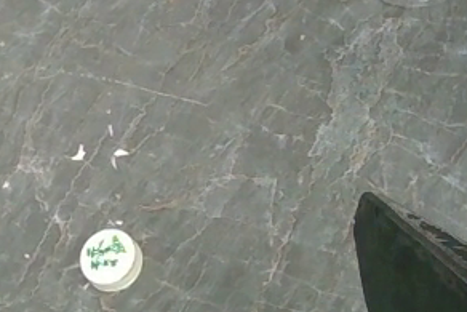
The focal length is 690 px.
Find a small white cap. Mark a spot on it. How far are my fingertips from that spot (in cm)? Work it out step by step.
Where the fingertips would meet: pixel (153, 213), depth: about 14.9 cm
Small white cap: pixel (111, 253), depth: about 34.4 cm
Forward = object depth - fingertip depth = 34.4 - 14.9 = 19.5 cm
Right of the fingertips: about -2.4 cm
Down from the fingertips: about 4.4 cm
Distance = sqrt(forward^2 + right^2 + down^2) = sqrt(19.5^2 + (-2.4)^2 + 4.4^2) = 20.1 cm
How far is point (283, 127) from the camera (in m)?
0.367
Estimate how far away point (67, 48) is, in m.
0.440
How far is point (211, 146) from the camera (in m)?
0.374
